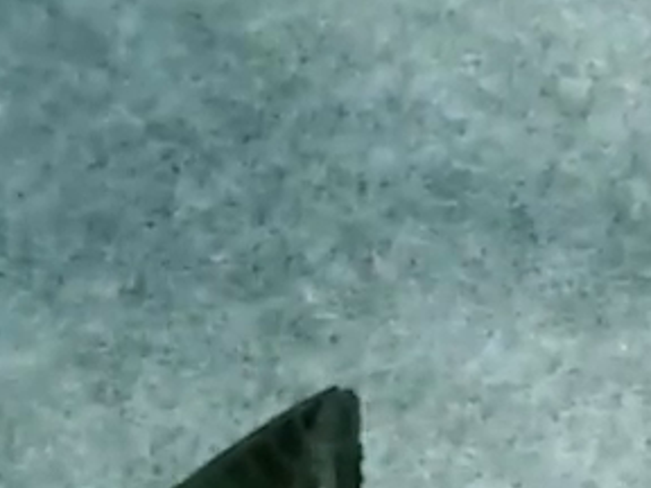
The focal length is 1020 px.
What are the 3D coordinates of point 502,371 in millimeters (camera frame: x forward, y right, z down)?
(147, 26, 19)

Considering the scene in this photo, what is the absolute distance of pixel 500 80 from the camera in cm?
14.2

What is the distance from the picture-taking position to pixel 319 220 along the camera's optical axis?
0.146 meters

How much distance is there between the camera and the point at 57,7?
146mm

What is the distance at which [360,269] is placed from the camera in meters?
0.147

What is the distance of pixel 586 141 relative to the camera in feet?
0.467

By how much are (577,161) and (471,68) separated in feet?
0.066

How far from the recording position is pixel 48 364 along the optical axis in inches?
5.99

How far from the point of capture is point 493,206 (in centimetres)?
14.4

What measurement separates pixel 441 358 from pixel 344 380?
0.014 m

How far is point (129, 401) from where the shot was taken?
0.152 meters

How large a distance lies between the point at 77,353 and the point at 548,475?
0.070 metres

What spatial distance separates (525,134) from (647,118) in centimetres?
1.8

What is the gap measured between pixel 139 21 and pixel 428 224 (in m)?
0.049

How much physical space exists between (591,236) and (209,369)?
0.058 m

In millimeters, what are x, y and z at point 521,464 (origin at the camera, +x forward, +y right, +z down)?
(149, 29, 32)

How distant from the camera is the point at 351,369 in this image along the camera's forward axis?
148 millimetres

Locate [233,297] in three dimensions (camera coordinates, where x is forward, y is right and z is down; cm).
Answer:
(14.9, -1.3, 0.8)
